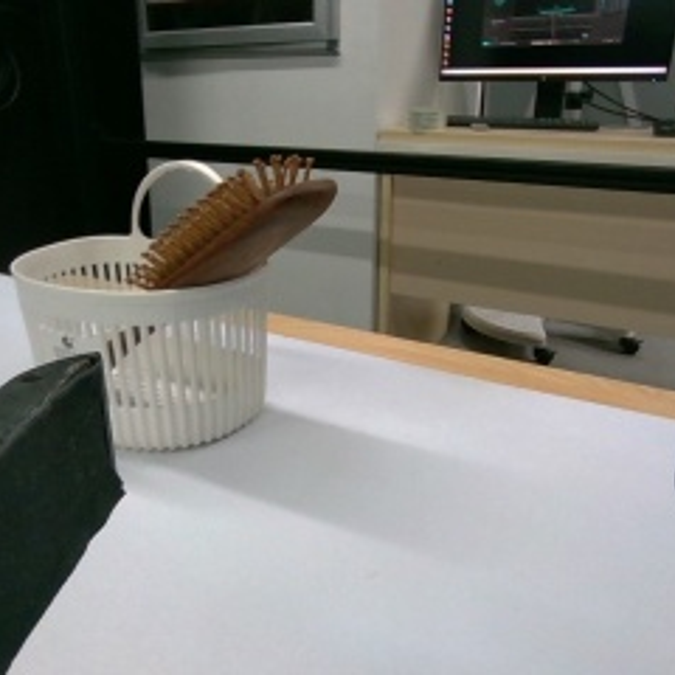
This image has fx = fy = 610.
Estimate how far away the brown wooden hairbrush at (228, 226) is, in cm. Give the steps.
Real span ~ 4.5 cm
Edges: (205, 198), (260, 265)
Apparent span = sqrt((260 - 205)**2 + (265 - 198)**2) = 87 px
Depth = focal length * real span / apparent span = 610 * 4.5 / 87 = 31.6 cm
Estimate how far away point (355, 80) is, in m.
1.46
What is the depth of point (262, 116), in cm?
159.7
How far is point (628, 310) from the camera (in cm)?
138.0
